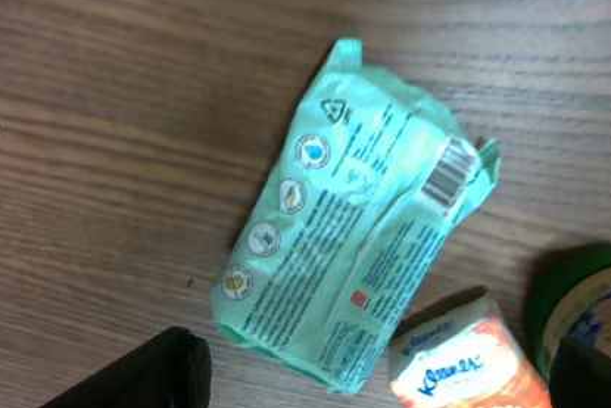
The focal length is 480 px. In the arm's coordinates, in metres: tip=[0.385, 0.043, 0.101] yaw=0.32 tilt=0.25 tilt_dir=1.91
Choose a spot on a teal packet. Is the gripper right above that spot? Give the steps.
Teal packet: pixel (382, 177)
Where the gripper would land: (374, 232)
Offset right in the picture ≈ 0.003 m
Offset up in the picture ≈ 0.021 m
Picture right, in the arm's axes = (cos(yaw), sin(yaw)) = (cos(0.32), sin(0.32)) = (0.949, 0.315)
Picture up, in the arm's axes = (-sin(yaw), cos(yaw)) = (-0.315, 0.949)
Move = offset right * picture right + offset up * picture up = 0.003 * (0.949, 0.315) + 0.021 * (-0.315, 0.949) = (-0.004, 0.021) m
Target = tip + move = (0.385, 0.043) + (-0.004, 0.021) = (0.381, 0.064) m
Distance to move = sqrt((-0.004)^2 + 0.021^2) = 0.021 m
Lined up (within 0.02 m)? 0.021 >= 0.02, so no
